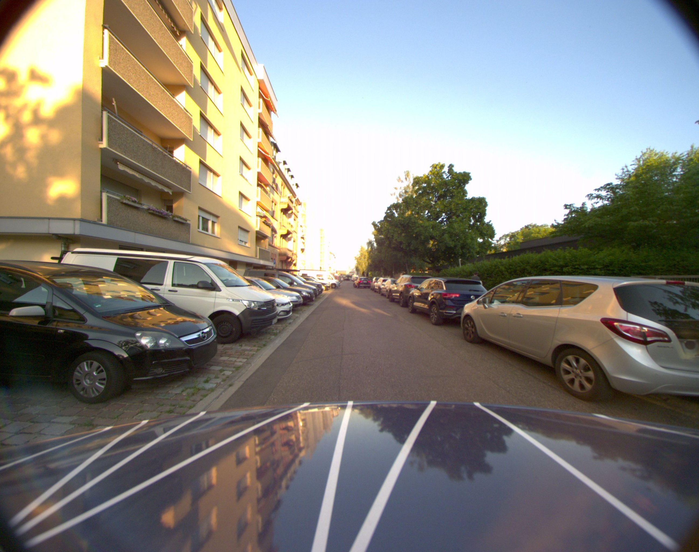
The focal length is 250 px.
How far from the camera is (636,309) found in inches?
112

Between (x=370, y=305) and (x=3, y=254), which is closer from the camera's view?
(x=3, y=254)

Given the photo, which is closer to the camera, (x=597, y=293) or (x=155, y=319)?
(x=597, y=293)

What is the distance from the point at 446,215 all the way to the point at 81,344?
2840 centimetres

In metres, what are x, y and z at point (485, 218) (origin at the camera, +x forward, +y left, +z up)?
(23.16, -12.70, 5.72)

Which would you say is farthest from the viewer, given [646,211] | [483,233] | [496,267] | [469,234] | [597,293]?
[483,233]

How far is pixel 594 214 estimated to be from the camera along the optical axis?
1173cm

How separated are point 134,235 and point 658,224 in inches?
797

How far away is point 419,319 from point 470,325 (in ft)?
12.7

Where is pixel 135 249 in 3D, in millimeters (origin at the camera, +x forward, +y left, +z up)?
(10074, 8829, 1189)

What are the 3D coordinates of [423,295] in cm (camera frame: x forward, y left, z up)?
(893, -264, -60)

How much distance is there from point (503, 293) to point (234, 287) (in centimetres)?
606

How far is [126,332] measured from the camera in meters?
3.17

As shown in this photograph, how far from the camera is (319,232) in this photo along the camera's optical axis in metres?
61.0

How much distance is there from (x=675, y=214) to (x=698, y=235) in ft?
5.14

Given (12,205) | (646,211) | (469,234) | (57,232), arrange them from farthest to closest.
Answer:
(469,234) > (646,211) > (12,205) > (57,232)

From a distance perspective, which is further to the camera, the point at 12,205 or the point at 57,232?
the point at 12,205

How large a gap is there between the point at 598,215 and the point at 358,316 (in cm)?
1320

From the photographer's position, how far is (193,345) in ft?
11.9

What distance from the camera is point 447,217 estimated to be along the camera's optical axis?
2573 centimetres

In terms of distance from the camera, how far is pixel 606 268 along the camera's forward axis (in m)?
8.57

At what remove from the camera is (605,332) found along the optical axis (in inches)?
112

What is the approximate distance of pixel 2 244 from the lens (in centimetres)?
786
